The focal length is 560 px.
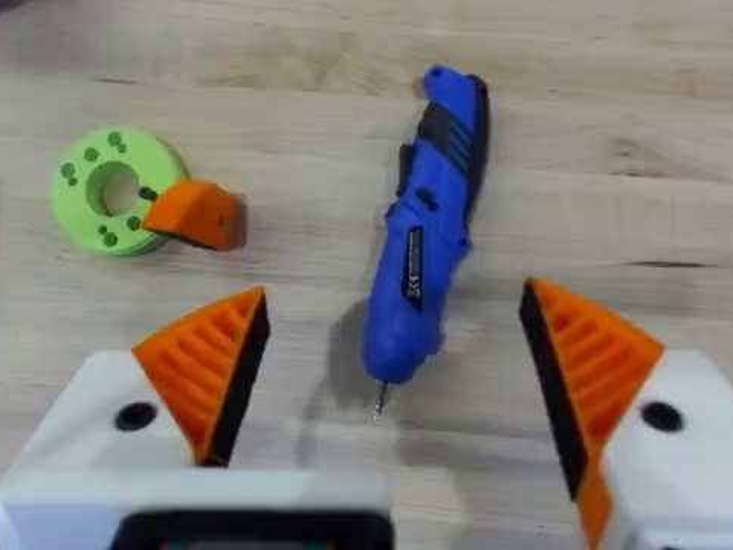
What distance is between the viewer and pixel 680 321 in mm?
365

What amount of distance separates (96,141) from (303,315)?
0.184 metres

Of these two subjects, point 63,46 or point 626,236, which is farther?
point 63,46

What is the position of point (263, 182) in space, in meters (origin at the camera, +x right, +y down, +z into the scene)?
(-0.072, -0.065, 0.394)

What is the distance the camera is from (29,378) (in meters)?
0.396

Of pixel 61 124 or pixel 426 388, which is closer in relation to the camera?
pixel 426 388

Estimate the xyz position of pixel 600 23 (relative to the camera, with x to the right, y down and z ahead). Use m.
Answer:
(0.165, -0.177, 0.385)

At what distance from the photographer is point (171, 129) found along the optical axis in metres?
0.402

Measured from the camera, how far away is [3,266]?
0.404 meters

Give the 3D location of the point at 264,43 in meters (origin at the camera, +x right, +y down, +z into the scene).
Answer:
(-0.073, -0.167, 0.402)

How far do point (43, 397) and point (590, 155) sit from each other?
41.4 cm

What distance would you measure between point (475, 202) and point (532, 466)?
18.0 centimetres

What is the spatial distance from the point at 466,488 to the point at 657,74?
31.1cm

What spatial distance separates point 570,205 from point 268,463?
0.270m

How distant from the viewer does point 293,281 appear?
1.269 ft

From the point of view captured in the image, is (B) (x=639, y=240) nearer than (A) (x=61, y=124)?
Yes

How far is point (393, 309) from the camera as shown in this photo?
336mm

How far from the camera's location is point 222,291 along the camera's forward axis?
39.1cm

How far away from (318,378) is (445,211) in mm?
141

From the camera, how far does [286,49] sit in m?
0.400

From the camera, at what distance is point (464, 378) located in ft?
1.223
